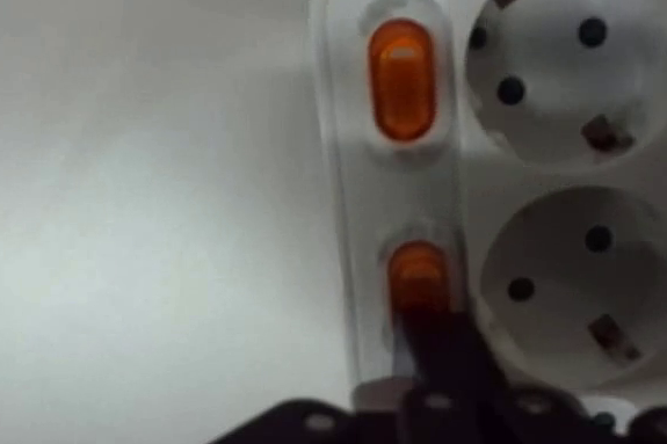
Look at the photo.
Question: A bar sliding in from the right side of the image would reach which one last, the power strip or the oval orange plastic switch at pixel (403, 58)?
Answer: The oval orange plastic switch

Question: Would a block dropped immediately to the image-left of the oval orange plastic switch crowd the space between the oval orange plastic switch and the power strip?
Answer: No

